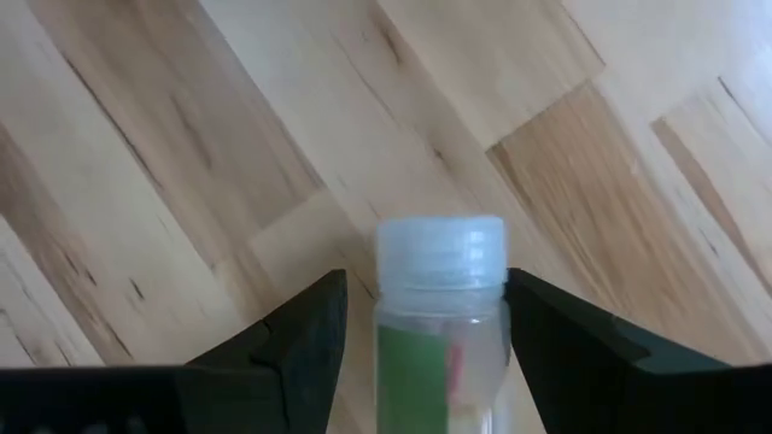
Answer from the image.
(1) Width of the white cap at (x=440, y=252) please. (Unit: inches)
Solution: Edge to edge, the white cap at (x=440, y=252) spans 0.7 inches.
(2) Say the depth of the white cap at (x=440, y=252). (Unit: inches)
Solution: Measured from the camera, the white cap at (x=440, y=252) is 3.8 inches away.
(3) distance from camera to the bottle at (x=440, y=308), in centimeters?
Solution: The bottle at (x=440, y=308) has a depth from the camera of 9.6 centimeters.
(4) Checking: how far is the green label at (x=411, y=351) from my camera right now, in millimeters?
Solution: The camera sees the green label at (x=411, y=351) at a depth of 97 millimeters.
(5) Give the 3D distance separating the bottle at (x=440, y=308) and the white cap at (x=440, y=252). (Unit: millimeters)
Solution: Measured point to point, the bottle at (x=440, y=308) and the white cap at (x=440, y=252) are 14 millimeters apart.
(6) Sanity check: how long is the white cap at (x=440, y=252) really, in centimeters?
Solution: Measured end to end, the white cap at (x=440, y=252) is approximately 3.4 centimeters.
